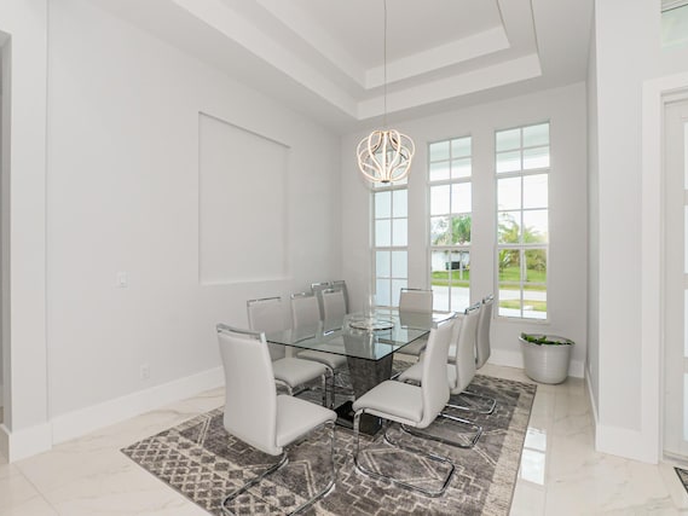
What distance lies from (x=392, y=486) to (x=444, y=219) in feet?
11.7

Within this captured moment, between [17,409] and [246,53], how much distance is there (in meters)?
3.29

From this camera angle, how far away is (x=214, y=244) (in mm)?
3703

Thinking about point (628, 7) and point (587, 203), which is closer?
point (628, 7)

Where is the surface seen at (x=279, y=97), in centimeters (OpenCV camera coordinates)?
(-76, -190, 428)

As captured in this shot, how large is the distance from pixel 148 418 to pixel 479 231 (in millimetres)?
4010

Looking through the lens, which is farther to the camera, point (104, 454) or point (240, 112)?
point (240, 112)

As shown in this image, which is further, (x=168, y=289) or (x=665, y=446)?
(x=168, y=289)

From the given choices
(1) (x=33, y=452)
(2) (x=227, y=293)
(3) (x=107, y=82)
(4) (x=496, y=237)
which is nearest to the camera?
(1) (x=33, y=452)

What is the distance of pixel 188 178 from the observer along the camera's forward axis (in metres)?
3.39

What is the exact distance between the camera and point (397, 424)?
9.32 feet

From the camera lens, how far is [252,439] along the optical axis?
71.2 inches

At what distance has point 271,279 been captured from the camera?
434 centimetres

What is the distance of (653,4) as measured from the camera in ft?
7.60

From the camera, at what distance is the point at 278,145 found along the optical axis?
451 centimetres

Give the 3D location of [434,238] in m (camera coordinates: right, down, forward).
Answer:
(1.23, -0.26, 4.98)

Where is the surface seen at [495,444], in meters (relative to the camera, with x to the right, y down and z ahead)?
(1.03, 1.27, 2.51)

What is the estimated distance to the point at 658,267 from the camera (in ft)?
7.57

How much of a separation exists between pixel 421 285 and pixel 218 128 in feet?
10.5

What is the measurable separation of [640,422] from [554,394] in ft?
3.72

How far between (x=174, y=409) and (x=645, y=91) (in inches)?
163

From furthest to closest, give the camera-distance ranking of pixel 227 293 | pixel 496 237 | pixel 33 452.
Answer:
1. pixel 496 237
2. pixel 227 293
3. pixel 33 452

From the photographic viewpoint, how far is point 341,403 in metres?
3.20
